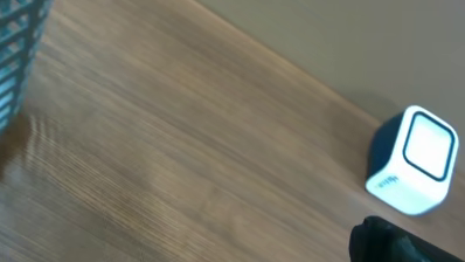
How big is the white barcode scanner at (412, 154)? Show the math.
Actual span ≈ 14.6 cm
Opposite edges: (399, 209), (424, 108)
Span in the image = sqrt((424 - 399)^2 + (209 - 108)^2) = 104 px
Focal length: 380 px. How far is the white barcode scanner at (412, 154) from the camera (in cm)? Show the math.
Distance from the camera = focal length * actual span / span in the image = 380 * 14.6 / 104 = 53.3 cm
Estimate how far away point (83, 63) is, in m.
0.481
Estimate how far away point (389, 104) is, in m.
0.615
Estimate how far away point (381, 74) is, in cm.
58.5
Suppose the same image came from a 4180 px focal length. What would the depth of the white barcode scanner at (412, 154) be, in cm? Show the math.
Distance from the camera = focal length * actual span / span in the image = 4180 * 14.6 / 104 = 586.8 cm
